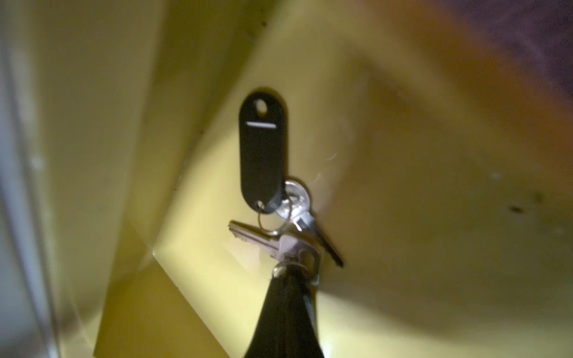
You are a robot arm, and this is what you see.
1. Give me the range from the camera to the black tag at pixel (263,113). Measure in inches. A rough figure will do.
The depth is 3 inches.
